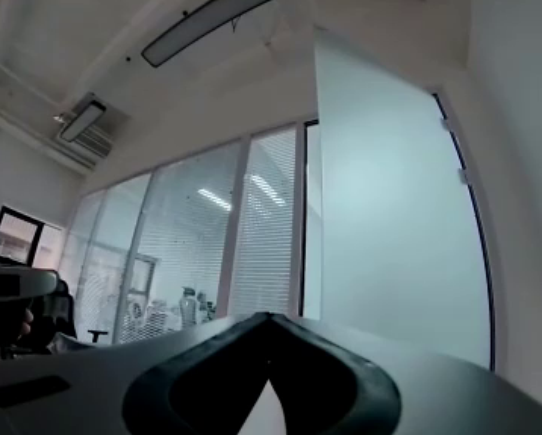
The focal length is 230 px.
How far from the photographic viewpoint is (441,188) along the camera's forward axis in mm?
784

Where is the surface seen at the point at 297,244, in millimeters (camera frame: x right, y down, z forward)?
(140, 146, 1212)

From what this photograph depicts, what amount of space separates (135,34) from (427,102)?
275.3cm

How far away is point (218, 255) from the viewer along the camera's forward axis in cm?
145.1

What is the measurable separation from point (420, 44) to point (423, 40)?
65 millimetres

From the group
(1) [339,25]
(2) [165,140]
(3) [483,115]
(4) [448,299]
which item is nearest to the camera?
(4) [448,299]

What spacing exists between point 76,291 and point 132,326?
1514mm

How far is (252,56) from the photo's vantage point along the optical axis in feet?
6.972

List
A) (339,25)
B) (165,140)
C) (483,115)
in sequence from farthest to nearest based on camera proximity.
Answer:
(165,140) > (339,25) > (483,115)

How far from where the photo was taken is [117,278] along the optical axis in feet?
6.480

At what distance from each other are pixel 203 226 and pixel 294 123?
3.171 feet

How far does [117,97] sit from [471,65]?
4122mm

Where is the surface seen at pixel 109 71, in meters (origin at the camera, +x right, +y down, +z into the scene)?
(-2.203, -1.919, 2.387)

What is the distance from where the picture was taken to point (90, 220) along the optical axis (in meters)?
2.776

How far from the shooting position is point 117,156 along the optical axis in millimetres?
2989

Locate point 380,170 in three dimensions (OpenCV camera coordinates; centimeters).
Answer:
(33.1, -13.9, 64.2)

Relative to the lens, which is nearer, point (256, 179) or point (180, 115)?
point (256, 179)

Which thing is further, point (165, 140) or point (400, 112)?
point (165, 140)

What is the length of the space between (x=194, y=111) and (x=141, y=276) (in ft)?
5.648

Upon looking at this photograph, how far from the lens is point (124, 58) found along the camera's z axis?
224.0 centimetres

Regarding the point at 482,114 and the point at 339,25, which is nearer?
the point at 482,114

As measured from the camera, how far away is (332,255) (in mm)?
481

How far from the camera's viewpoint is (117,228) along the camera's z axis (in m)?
2.272
